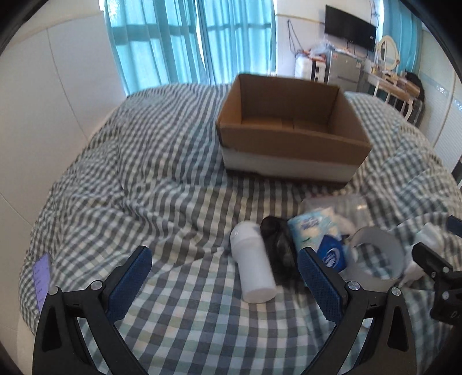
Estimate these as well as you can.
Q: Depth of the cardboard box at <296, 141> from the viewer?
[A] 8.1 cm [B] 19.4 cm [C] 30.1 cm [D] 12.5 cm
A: B
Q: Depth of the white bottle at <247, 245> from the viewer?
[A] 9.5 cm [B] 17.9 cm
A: B
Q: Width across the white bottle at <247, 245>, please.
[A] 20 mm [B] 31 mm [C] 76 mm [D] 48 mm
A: B
